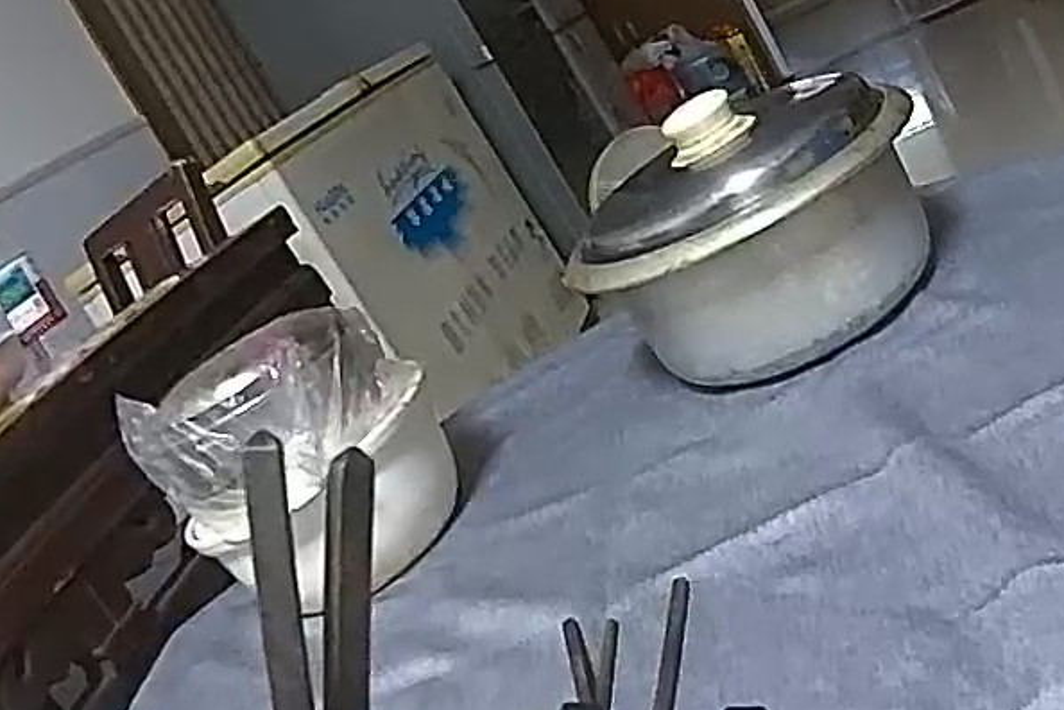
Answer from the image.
The true width of the metal pot at (772, 239) is 0.2m.
Taking depth into account, the metal pot at (772, 239) and the white box at (384, 173) are 1.8m apart.
In the depth comparison of the white box at (384, 173) and the metal pot at (772, 239), the closer one is the metal pot.
